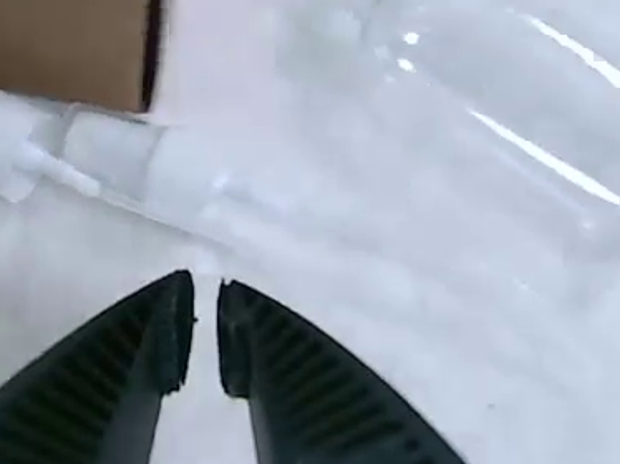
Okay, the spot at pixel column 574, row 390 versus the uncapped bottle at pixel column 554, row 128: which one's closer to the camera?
The spot at pixel column 574, row 390

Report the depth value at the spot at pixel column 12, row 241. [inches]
7.3 in

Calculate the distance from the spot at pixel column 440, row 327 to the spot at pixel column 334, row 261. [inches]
1.3 in

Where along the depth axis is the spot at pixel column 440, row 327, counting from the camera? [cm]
20.4 cm

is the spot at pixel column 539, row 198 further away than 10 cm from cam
Yes

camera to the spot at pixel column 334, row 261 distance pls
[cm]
20.5 cm

